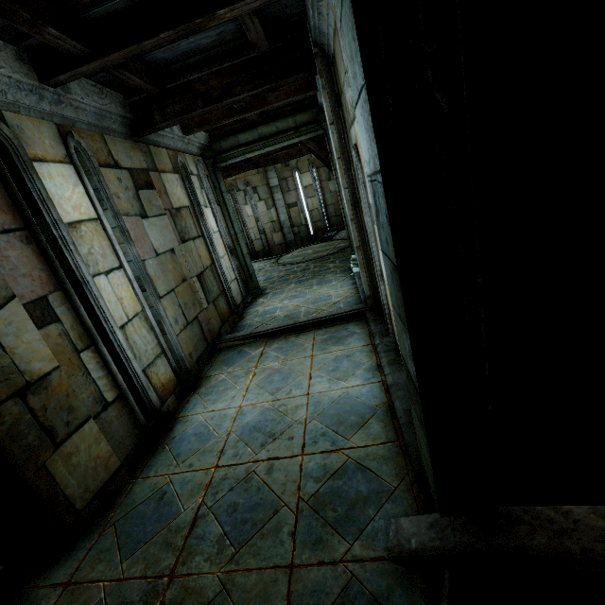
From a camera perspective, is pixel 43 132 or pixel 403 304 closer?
pixel 403 304

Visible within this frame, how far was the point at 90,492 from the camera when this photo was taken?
2.93 metres

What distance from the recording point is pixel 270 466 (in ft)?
9.72

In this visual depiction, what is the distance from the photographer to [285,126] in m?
7.34

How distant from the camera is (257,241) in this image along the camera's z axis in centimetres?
1623

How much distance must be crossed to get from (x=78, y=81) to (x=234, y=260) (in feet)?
15.3

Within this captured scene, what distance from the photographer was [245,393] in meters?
4.27

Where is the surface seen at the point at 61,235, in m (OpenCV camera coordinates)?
(-2.52, -0.70, 3.17)

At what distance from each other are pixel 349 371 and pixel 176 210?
4286 millimetres

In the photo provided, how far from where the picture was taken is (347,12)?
1.17 m

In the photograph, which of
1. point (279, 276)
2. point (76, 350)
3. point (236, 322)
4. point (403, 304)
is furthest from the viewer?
point (279, 276)

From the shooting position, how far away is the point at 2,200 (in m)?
2.69

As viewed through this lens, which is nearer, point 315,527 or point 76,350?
point 315,527

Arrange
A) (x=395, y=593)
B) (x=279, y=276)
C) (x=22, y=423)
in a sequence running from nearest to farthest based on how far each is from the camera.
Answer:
1. (x=395, y=593)
2. (x=22, y=423)
3. (x=279, y=276)

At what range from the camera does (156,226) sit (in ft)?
16.1

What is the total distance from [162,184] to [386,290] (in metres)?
4.33

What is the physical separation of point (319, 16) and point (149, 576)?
5405mm

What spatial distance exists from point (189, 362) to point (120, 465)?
6.12 feet

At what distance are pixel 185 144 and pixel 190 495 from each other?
6.60 metres

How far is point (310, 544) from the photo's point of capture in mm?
2211

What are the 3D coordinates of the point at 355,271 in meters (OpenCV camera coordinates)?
(1.39, -0.80, 7.87)

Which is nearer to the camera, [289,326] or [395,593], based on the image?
[395,593]

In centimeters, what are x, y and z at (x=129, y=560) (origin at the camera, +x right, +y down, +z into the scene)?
(-142, 211, 247)
